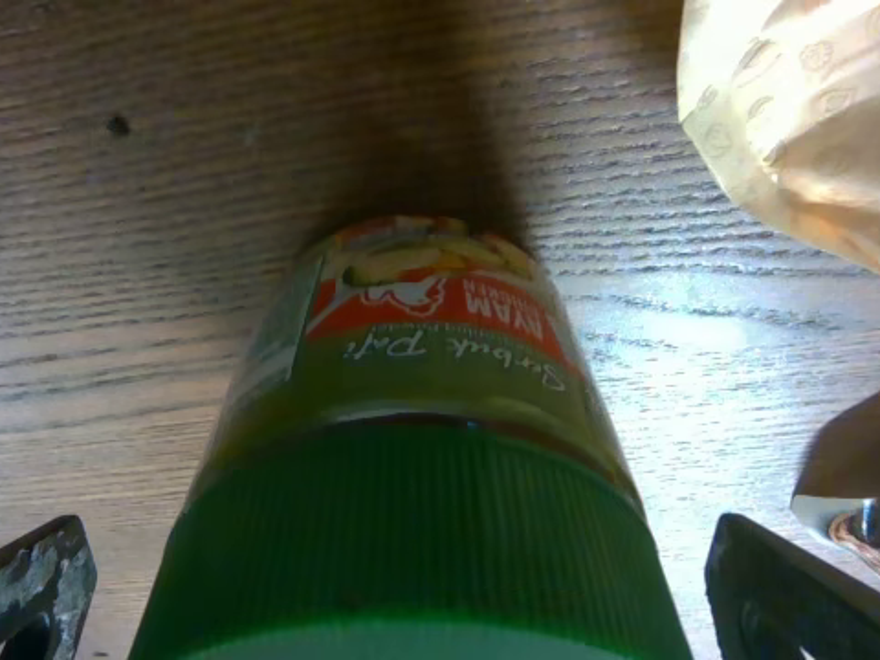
### Pick farther or closer: relative to the camera, which way must the wrapper at pixel x=838, y=88 move to reach the green-lidded jar at pixel x=411, y=523?
A: closer B: farther
A: closer

### In the picture, would the wrapper at pixel x=838, y=88 be moved right or left to get to the green-lidded jar at pixel x=411, y=523?
A: right B: left
B: left

### In the image, going from the green-lidded jar at pixel x=411, y=523 to the wrapper at pixel x=838, y=88, is the direction up or down?
A: up B: down
A: up

